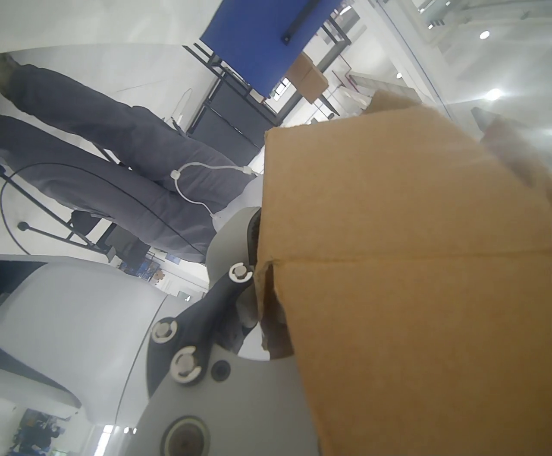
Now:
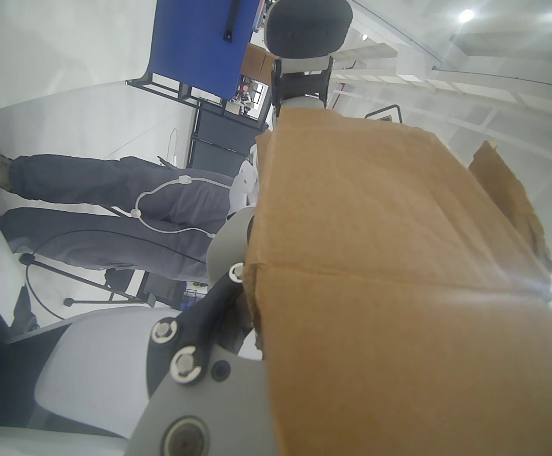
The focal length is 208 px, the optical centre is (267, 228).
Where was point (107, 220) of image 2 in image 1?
[98, 163]
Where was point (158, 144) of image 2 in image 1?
[168, 97]
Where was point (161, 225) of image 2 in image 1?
[152, 186]
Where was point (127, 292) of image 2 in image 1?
[87, 236]
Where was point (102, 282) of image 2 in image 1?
[66, 219]
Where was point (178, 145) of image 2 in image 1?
[187, 106]
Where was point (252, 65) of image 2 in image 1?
[296, 71]
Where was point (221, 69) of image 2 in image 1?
[267, 64]
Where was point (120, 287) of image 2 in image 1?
[83, 230]
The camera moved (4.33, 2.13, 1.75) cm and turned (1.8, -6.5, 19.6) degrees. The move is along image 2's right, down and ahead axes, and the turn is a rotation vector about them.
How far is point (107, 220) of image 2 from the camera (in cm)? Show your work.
In image 1: (98, 163)
Lens distortion: too large to triangulate
Depth by eye: about 68.7 cm
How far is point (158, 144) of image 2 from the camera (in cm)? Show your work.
In image 1: (168, 97)
Lens distortion: small
With the camera's turn undone = (168, 97) rotated by (-1.8, 6.5, -19.6) degrees = (163, 146)
Disparity in x = 163 - 158 = 5 px, too small to triangulate
Depth by eye: about 258.2 cm
